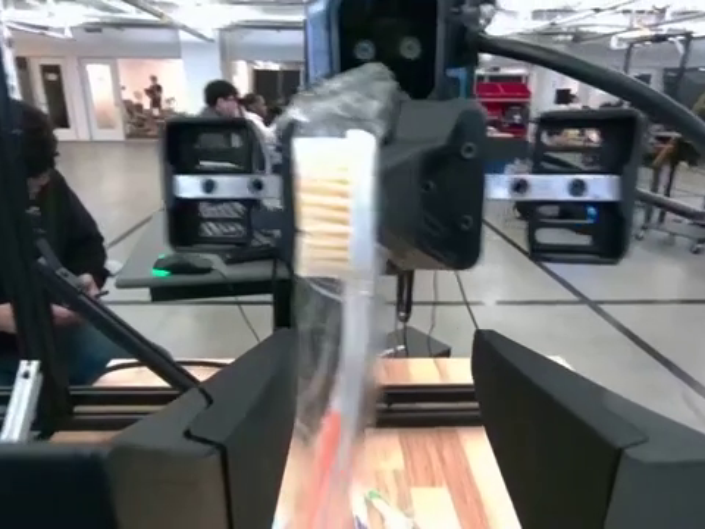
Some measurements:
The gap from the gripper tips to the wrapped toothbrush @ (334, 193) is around 0.037 m.
